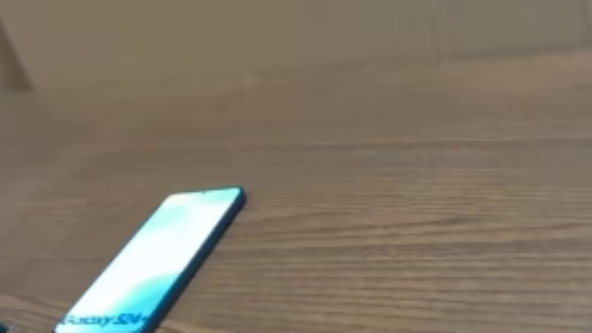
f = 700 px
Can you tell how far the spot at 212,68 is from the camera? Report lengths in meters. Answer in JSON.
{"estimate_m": 0.859}
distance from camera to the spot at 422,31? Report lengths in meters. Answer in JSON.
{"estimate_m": 0.679}
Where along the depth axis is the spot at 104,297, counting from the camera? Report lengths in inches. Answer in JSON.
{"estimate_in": 19.3}
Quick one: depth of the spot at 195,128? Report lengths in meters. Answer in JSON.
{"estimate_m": 0.735}
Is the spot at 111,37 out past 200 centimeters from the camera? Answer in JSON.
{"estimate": false}
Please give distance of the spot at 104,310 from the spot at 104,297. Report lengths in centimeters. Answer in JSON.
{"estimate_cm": 1.5}
